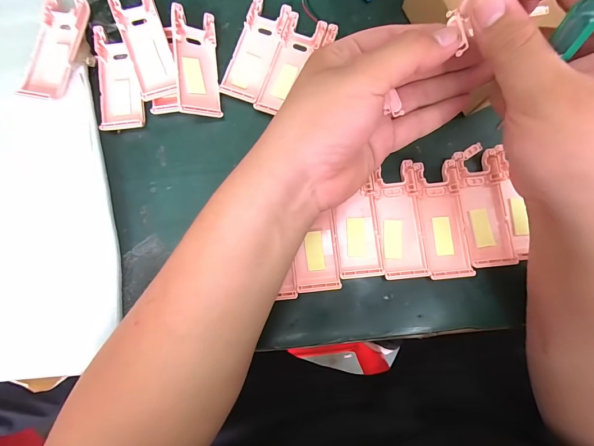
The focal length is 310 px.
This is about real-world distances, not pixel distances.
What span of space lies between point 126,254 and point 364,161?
0.736ft

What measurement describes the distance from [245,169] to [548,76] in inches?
6.05

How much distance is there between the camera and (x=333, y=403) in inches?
14.67

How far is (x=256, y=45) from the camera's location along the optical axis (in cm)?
30.8

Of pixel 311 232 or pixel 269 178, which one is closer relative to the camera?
pixel 269 178

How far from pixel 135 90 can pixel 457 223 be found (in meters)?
0.330

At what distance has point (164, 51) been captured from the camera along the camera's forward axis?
296 millimetres

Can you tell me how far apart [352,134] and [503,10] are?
92mm

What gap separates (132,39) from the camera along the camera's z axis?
11.41 inches

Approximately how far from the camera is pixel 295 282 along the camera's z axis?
0.276 meters

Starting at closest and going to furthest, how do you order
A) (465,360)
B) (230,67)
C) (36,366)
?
(230,67)
(465,360)
(36,366)

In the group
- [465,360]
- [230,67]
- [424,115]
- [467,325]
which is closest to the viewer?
[424,115]

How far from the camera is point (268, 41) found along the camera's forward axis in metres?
0.309

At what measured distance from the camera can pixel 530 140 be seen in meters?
0.153

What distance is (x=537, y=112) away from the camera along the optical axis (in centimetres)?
14.6

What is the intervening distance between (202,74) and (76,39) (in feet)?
0.371

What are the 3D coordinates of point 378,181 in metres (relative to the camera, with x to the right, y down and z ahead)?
(0.074, -0.038, 0.285)

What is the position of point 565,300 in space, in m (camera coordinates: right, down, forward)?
(0.180, 0.052, 0.209)

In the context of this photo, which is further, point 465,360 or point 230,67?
point 465,360

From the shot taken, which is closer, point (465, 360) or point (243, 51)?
point (243, 51)

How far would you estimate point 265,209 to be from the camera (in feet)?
0.580

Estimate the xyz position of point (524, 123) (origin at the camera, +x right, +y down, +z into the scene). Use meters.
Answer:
(0.111, -0.049, 0.153)

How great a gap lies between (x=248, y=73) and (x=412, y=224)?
213 mm
